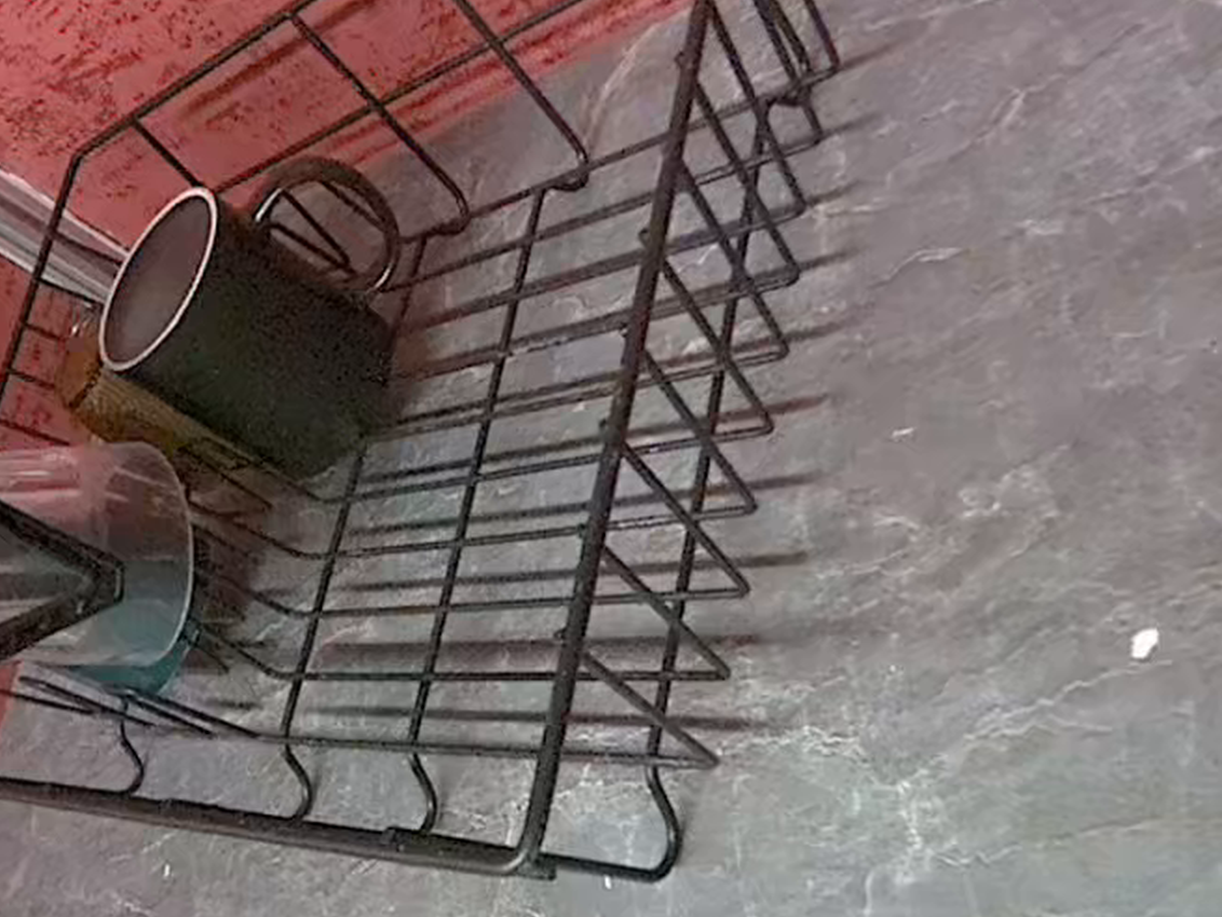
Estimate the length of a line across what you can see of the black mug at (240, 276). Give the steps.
Physical span ≈ 11.4 cm
Endpoints: (149, 223), (389, 364)
Apparent span = √((389 − 149)² + (364 − 223)²) = 278 px
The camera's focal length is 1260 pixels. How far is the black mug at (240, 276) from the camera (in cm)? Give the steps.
Distance = focal length × physical span / apparent span = 1260 × 11.4 / 278 = 51.7 cm
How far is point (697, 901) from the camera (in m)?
0.381
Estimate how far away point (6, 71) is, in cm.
74.3
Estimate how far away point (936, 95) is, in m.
0.424
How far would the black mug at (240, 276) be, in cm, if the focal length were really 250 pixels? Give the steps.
Distance = focal length × physical span / apparent span = 250 × 11.4 / 278 = 10.3 cm
